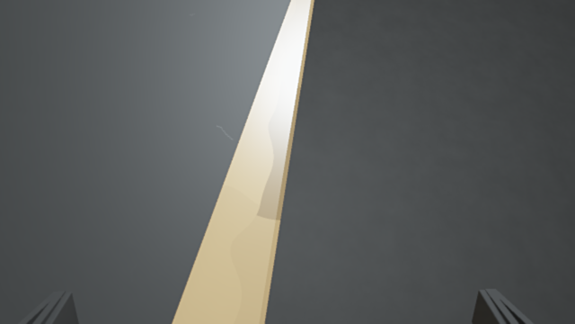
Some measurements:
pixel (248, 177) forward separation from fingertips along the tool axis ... 82 mm
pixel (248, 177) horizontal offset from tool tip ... 12 mm to the left
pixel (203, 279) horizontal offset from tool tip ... 26 mm to the left
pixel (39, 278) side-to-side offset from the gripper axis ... 79 mm to the left
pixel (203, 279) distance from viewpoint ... 158 mm
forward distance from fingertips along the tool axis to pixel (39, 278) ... 40 mm
